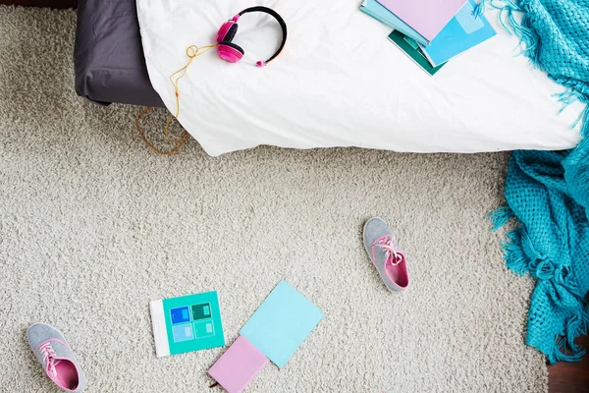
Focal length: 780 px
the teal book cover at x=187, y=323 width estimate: 0.7 feet.
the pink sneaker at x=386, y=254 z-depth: 8.0 feet.
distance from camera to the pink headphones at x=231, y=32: 6.9 feet.
